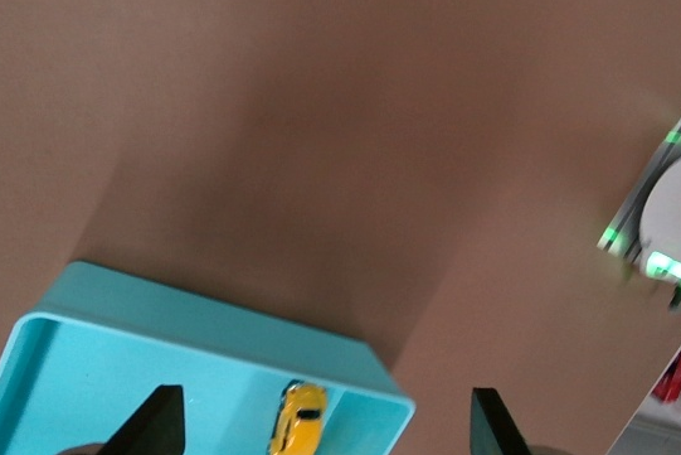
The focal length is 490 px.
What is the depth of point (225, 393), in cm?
48.4
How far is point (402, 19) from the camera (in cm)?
41.5
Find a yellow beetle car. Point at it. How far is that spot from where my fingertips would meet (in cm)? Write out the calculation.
Where the fingertips would meet: pixel (329, 396), depth ≈ 16.4 cm
Yellow beetle car: pixel (296, 425), depth ≈ 48.7 cm
Forward = object depth - fingertip depth = 48.7 - 16.4 = 32.3 cm
Right of the fingertips ≈ -5.3 cm
Down from the fingertips ≈ 15.1 cm
Total distance = √(forward² + right² + down²) = √(32.3² + (-5.3)² + 15.1²) = 36.0 cm
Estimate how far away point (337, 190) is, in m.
0.45
